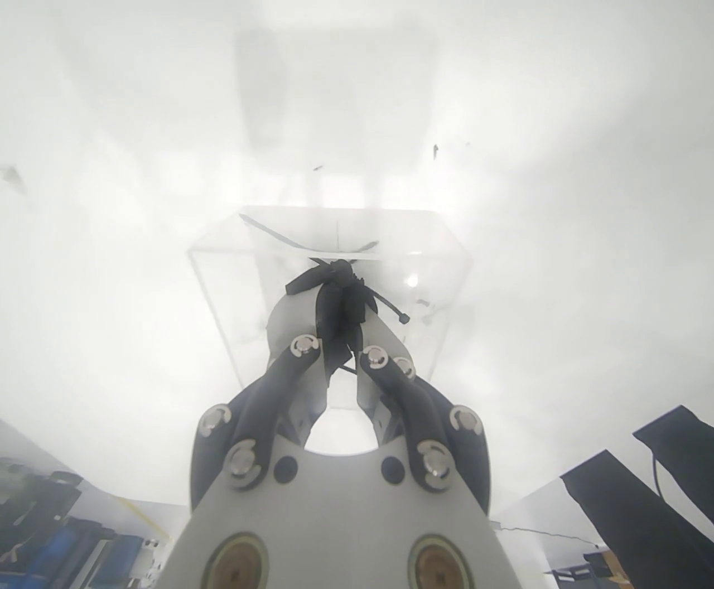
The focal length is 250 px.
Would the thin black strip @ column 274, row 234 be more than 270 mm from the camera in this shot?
no
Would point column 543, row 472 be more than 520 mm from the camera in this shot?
no
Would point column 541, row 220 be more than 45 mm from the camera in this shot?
yes
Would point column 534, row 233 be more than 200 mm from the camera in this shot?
no
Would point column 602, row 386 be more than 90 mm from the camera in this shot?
yes
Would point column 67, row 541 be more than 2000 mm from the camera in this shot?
yes
